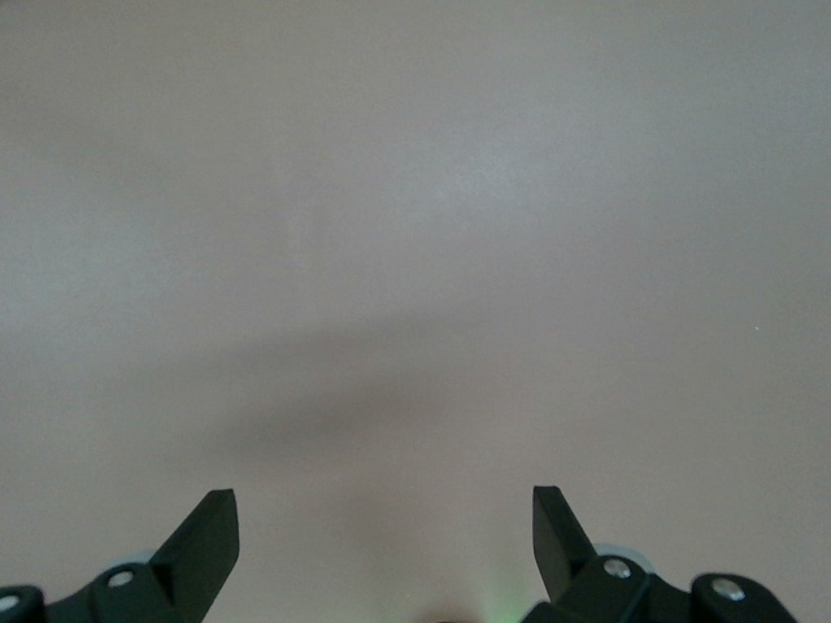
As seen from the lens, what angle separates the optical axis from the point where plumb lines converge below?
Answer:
9°.
